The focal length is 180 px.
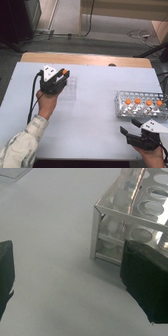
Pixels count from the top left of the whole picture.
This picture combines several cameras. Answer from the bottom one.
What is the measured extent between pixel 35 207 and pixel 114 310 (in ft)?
0.607

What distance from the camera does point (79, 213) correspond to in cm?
25.9

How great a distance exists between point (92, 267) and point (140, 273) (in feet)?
0.369

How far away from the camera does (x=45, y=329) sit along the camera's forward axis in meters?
0.156

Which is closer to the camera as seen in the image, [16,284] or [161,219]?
[161,219]

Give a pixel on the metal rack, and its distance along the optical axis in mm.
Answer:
(167, 228), 140 mm

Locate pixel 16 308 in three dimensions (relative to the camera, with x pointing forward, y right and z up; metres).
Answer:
(0.165, -0.065, -0.055)

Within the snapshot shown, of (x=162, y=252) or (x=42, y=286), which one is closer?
(x=162, y=252)

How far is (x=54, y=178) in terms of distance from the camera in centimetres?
31.8

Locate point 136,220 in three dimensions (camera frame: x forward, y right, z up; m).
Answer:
(0.146, 0.039, 0.024)

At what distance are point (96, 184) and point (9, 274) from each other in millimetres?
257

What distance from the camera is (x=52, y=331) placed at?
15.5cm

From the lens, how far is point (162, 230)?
0.142 metres

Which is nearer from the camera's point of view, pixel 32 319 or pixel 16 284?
pixel 32 319

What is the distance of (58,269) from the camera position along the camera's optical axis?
0.644ft

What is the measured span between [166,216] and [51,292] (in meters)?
0.121

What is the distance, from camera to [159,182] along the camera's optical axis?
17.3 centimetres

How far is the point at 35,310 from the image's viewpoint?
0.165 m
